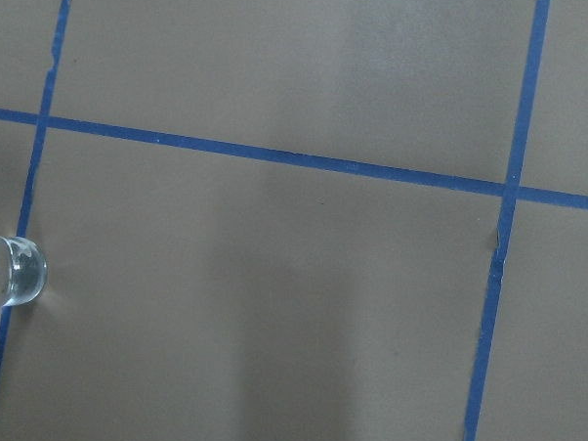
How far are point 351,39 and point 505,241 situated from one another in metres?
0.20

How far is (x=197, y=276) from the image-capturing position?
0.38 metres

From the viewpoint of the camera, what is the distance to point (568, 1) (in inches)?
13.39

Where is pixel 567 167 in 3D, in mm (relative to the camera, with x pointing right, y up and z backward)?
(204, 39, -337)

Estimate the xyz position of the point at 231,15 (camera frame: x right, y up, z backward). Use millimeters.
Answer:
(-52, 173, -381)

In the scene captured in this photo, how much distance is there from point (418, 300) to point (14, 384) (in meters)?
0.36

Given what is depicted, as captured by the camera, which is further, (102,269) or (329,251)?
(102,269)

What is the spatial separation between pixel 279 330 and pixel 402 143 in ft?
0.58

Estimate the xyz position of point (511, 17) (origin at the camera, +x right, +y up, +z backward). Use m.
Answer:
(0.167, 0.156, -0.346)

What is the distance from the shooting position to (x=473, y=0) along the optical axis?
35.1 cm

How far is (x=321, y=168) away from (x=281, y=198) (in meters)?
0.04

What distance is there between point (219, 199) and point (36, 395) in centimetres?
23.7

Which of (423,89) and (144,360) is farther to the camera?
(144,360)

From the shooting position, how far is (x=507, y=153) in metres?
0.34

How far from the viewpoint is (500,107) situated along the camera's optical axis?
0.34 m

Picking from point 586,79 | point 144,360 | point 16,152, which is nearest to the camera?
point 586,79

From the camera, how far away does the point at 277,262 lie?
367 mm

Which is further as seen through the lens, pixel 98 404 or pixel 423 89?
pixel 98 404

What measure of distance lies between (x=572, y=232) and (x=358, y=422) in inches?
8.53

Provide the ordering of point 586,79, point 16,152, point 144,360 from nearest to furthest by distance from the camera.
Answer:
point 586,79 → point 144,360 → point 16,152

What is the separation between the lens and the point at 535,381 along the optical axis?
1.099 feet

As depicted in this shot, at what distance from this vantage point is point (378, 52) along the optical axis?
361 mm

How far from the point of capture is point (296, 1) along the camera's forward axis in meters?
0.37
